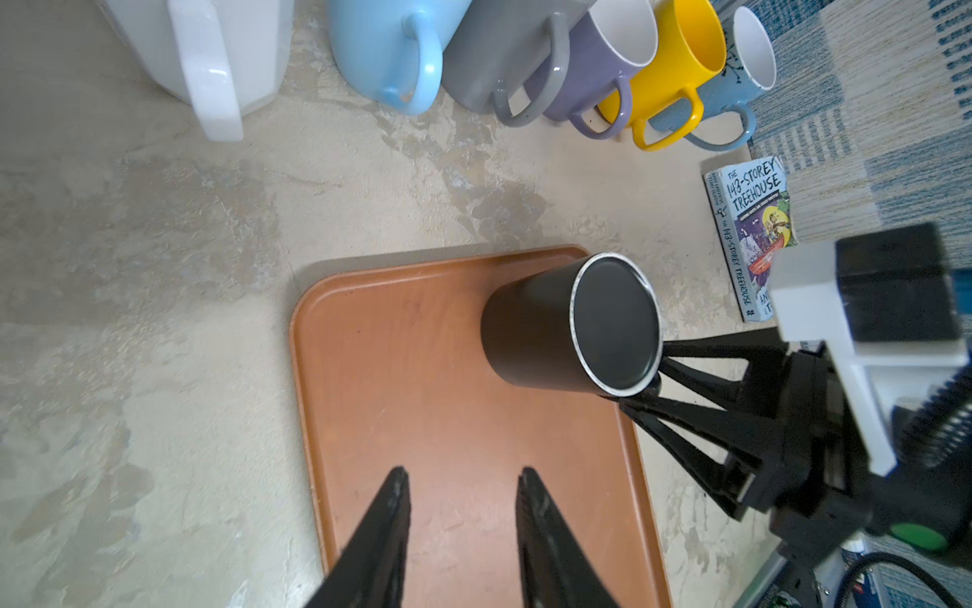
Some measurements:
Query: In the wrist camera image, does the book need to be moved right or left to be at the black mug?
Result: left
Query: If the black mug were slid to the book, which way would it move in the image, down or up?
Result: up
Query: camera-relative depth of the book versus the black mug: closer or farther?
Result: farther
